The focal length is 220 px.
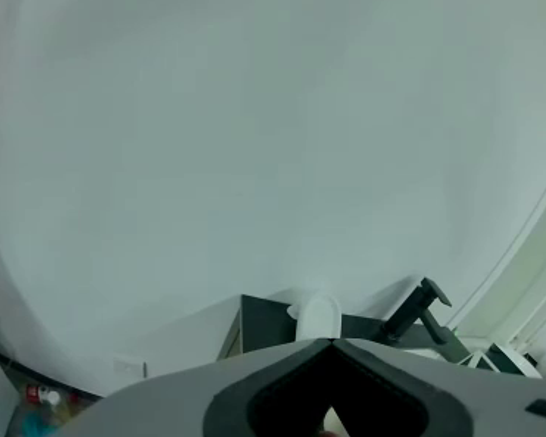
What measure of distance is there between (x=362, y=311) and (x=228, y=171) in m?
0.438

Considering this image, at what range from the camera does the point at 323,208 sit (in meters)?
0.360

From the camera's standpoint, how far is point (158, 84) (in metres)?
0.263

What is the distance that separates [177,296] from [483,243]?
30.59 inches

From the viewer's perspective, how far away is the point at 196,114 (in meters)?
0.285

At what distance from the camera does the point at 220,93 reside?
27.6 centimetres

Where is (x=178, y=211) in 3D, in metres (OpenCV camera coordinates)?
(-0.143, -0.012, 0.339)

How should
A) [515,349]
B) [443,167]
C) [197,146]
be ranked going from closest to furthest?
[197,146]
[443,167]
[515,349]

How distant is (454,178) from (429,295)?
10.49 inches

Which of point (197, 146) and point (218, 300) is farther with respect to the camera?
point (218, 300)

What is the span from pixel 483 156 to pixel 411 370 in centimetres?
52.0

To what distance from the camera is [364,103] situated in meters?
0.291

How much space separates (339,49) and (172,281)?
0.454 m

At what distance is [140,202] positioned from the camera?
12.83 inches

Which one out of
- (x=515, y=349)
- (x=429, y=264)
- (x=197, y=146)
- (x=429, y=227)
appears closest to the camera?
(x=197, y=146)

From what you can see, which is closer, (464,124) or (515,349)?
(464,124)

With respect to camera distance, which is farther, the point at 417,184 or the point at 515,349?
the point at 515,349

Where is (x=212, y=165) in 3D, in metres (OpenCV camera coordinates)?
(-0.086, -0.074, 0.316)

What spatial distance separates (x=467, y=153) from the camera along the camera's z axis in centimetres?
33.2

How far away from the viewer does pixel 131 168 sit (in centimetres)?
30.4

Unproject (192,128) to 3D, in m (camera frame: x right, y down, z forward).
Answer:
(-0.111, -0.119, 0.292)

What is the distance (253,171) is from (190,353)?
44.9 cm

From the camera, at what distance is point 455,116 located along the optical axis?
0.984 feet
